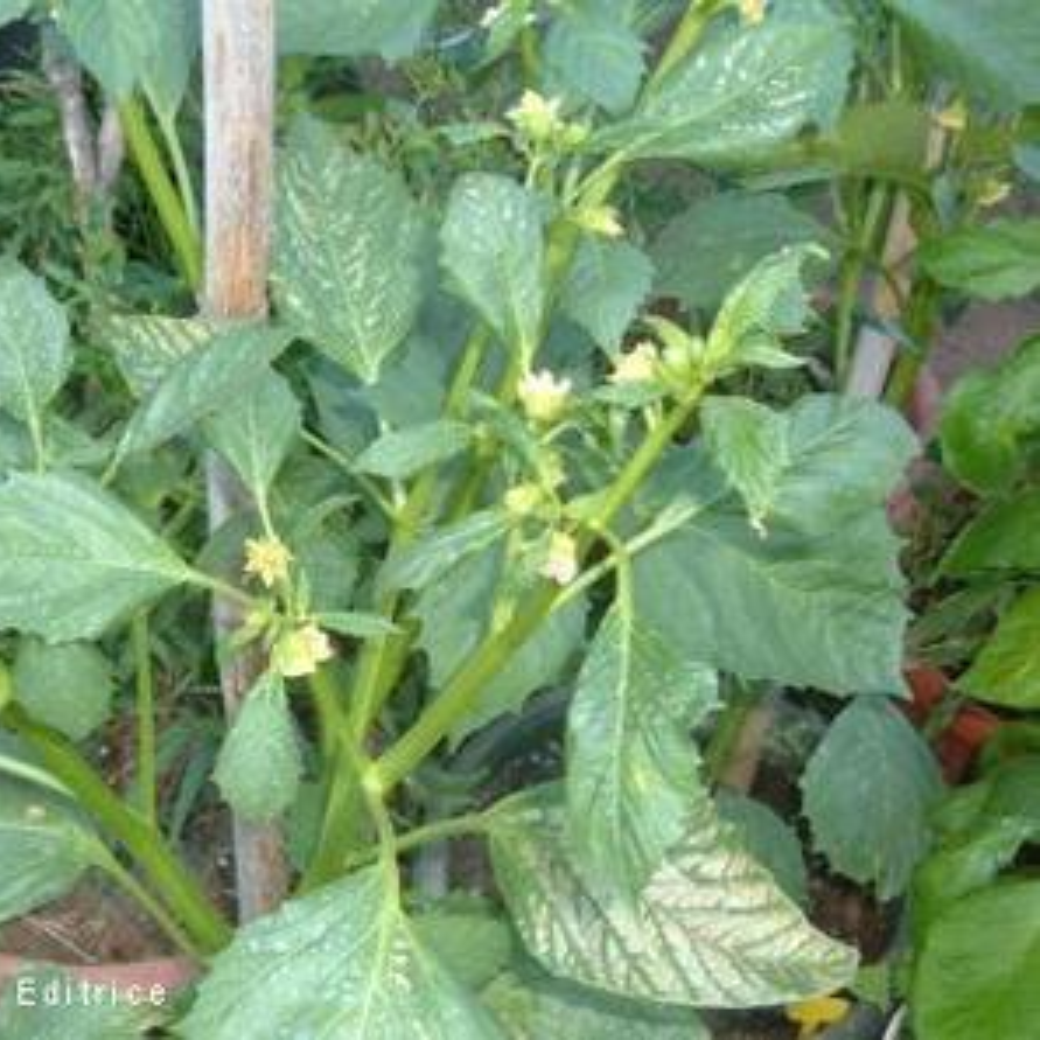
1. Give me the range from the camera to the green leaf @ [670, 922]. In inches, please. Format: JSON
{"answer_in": 57.2}
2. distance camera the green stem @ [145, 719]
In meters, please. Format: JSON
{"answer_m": 1.545}
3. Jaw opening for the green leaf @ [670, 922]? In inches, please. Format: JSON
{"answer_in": 3.7}
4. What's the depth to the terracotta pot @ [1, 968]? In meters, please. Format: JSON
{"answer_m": 1.714}
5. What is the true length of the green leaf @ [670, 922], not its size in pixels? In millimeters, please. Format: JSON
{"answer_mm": 181}
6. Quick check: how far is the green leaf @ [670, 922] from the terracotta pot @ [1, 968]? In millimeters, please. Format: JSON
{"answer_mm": 438}
